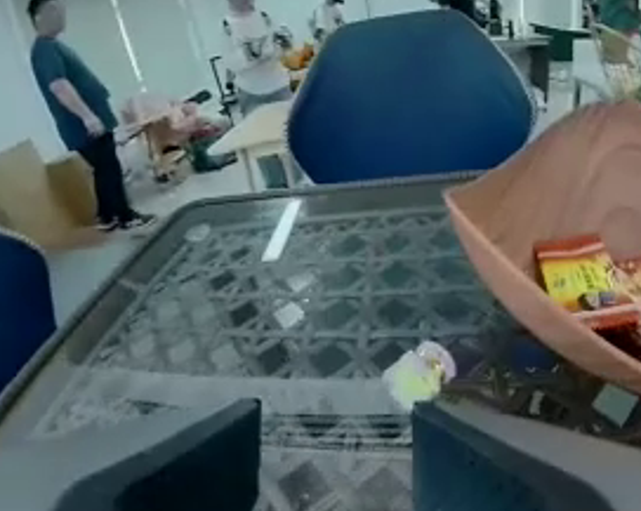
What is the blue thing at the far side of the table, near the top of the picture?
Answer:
The back of a chair
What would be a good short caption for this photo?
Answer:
Gripper over a glass-topped table
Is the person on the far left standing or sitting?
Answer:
The person on the far left is standing.
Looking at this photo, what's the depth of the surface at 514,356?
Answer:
about 194 mm
